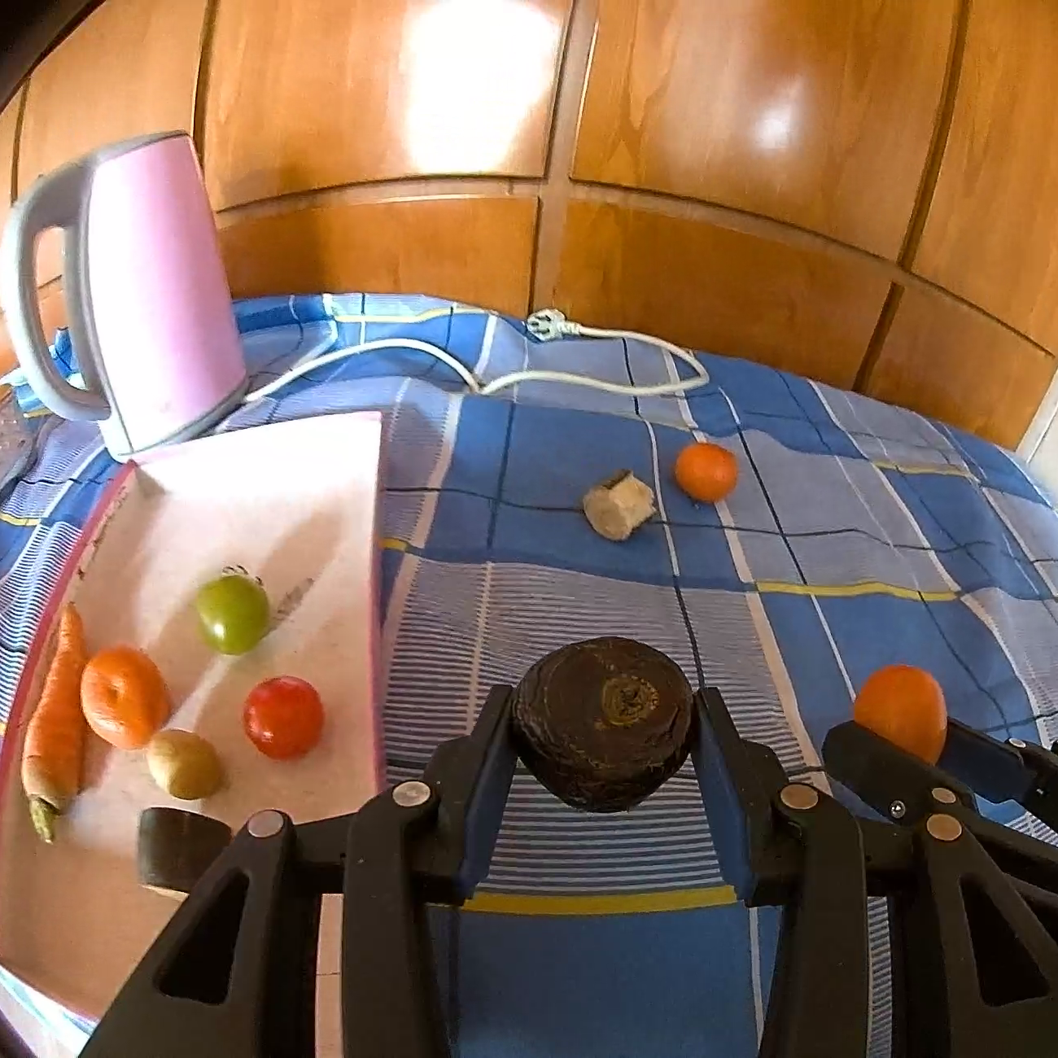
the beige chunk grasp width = 3.7 cm
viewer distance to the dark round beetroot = 10.5 cm
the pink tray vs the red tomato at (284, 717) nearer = The red tomato
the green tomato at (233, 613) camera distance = 15.7 cm
